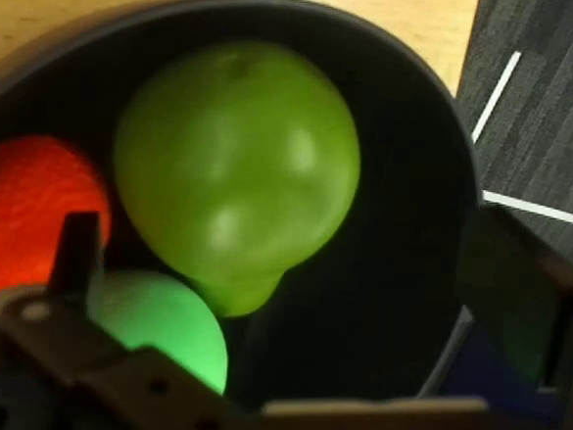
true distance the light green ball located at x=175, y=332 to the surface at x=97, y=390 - 0.117 meters
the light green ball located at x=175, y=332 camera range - 0.203 meters
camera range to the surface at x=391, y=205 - 0.230 meters
